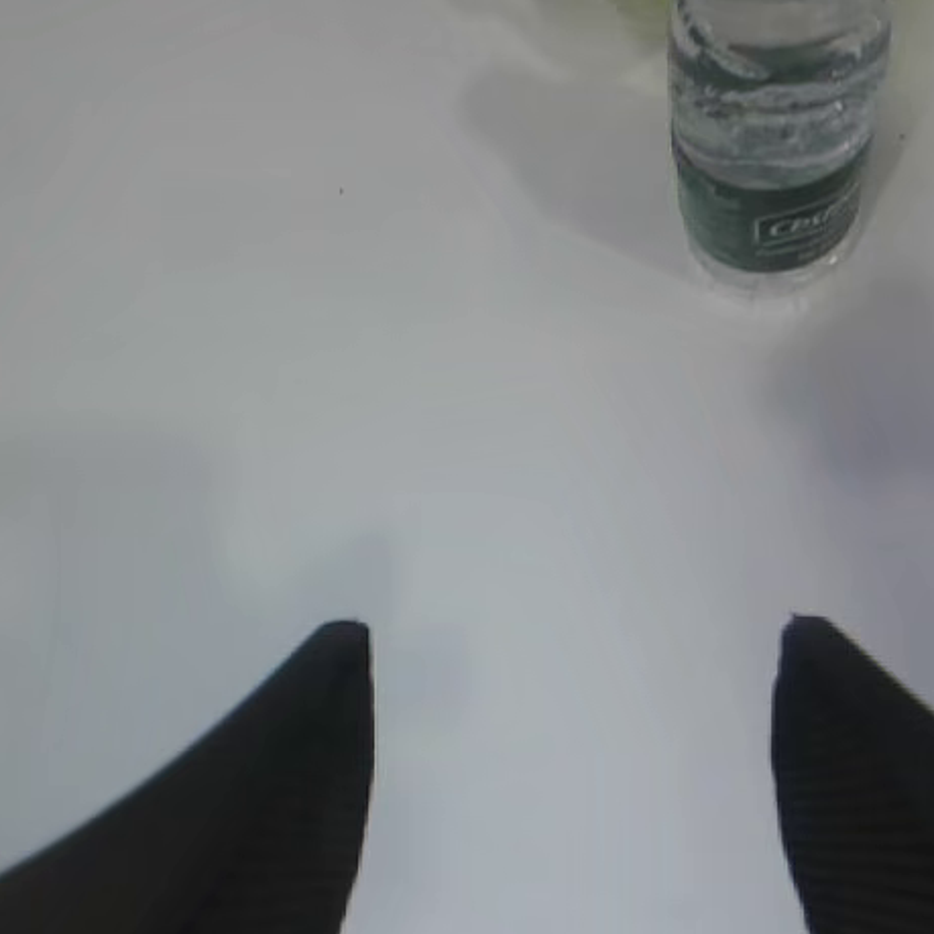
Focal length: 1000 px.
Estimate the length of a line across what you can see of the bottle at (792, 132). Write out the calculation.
Physical size ≈ 5.5 cm
Endpoints: (672, 132), (871, 132)
Size in pixels = 871 - 672 = 199 px
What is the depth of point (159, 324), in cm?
41.3
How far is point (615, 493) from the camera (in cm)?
35.5
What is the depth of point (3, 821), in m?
0.366
